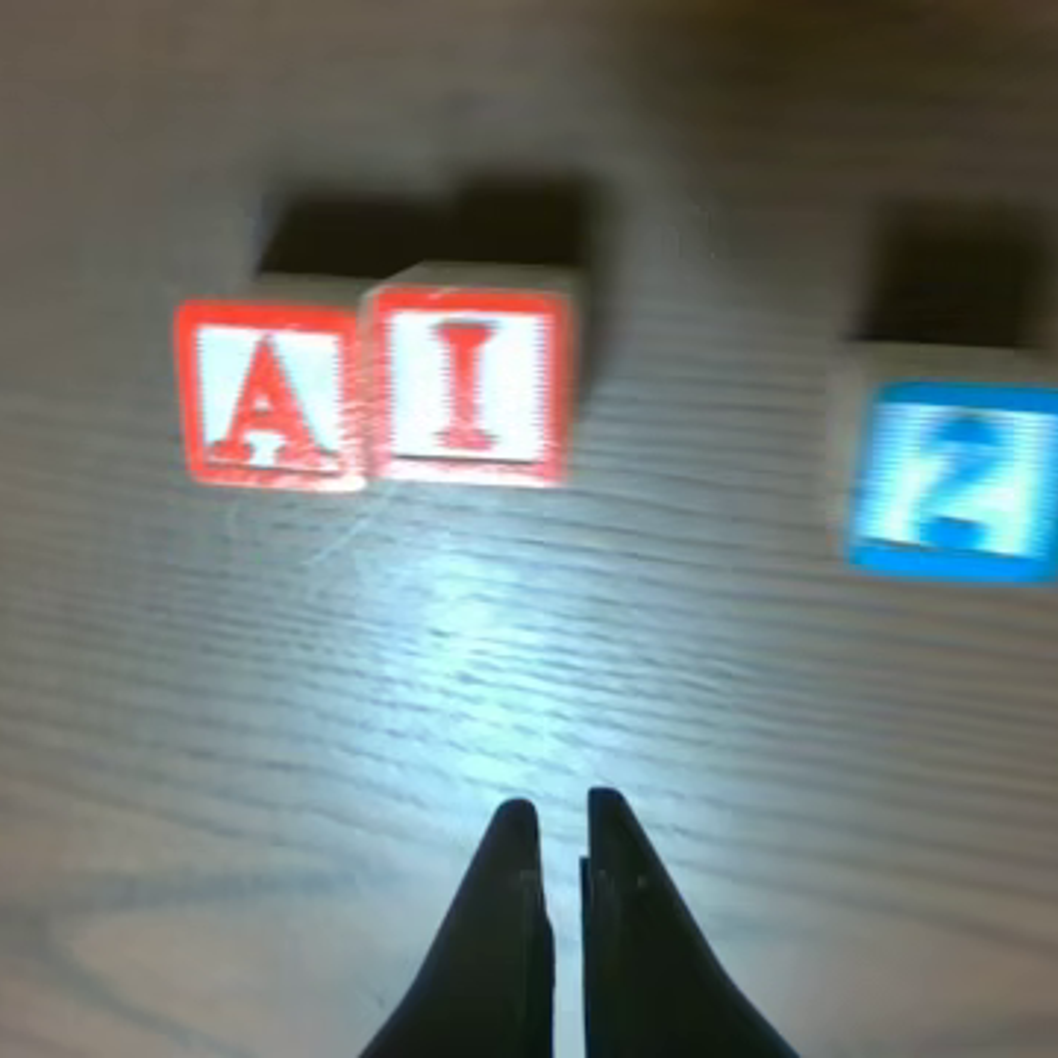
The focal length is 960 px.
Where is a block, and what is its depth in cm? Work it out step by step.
Position in the image: (468, 327)
Endpoints: (372, 370), (572, 378)
Size in the image = sqrt((572 - 372)^2 + (378 - 370)^2) = 200 px
Physical size: about 3.0 cm
Distance = focal length * physical size / size in the image = 960 * 3.0 / 200 = 14.4 cm
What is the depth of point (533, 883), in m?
0.075
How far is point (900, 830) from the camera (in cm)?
19.8
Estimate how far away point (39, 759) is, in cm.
21.9
